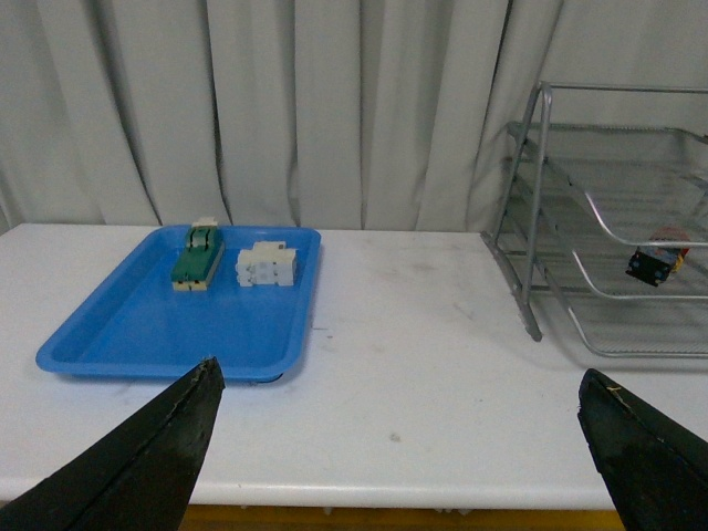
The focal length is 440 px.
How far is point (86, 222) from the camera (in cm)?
75.0
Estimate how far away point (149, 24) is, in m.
0.57
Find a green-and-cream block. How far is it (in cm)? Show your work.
Position in the image: (197, 258)
Edge pixels: (183, 251), (217, 264)
Span in pixels = sqrt((217 - 183)^2 + (264 - 251)^2) = 36 px
Real span ≈ 5.3 cm
Depth = focal length * real span / span in pixels = 440 * 5.3 / 36 = 64.8 cm
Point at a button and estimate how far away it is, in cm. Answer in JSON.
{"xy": [658, 262], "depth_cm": 46.1}
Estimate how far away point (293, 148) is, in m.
0.67
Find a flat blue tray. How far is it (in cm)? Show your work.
Position in the image: (145, 333)
Edge pixels: (86, 299), (310, 306)
Span in pixels = sqrt((310 - 86)^2 + (306 - 299)^2) = 224 px
Real span ≈ 26.7 cm
Depth = focal length * real span / span in pixels = 440 * 26.7 / 224 = 52.4 cm
